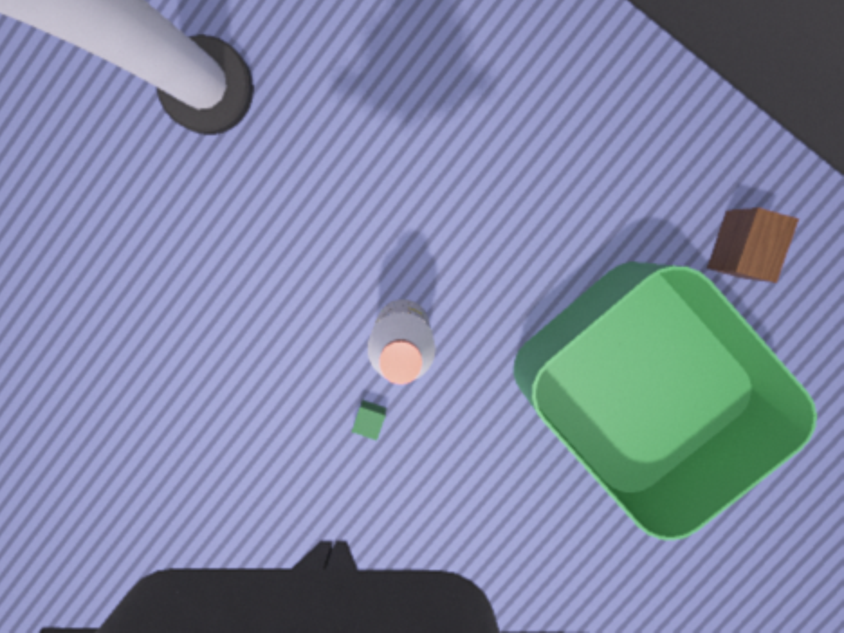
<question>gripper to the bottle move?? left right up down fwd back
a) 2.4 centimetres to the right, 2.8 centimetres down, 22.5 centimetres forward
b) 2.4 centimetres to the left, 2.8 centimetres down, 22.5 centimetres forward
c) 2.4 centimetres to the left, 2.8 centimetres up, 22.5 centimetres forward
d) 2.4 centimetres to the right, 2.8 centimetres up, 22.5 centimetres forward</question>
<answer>d</answer>
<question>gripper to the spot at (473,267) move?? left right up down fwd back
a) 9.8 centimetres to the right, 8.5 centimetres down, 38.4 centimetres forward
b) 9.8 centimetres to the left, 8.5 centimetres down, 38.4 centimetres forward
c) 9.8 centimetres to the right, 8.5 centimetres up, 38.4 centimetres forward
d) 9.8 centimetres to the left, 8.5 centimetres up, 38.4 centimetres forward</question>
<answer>c</answer>
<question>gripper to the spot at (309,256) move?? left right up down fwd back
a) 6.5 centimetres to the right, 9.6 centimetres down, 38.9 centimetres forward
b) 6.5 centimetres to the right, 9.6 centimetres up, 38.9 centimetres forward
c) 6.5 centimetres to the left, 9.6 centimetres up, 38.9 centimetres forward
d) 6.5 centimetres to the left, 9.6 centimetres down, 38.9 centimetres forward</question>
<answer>c</answer>
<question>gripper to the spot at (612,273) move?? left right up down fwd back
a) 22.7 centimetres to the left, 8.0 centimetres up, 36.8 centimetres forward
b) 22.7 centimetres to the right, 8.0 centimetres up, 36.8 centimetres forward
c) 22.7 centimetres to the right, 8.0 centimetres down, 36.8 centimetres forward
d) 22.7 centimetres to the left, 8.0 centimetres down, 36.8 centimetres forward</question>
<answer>b</answer>
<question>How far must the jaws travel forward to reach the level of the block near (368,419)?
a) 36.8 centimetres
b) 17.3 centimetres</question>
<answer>a</answer>
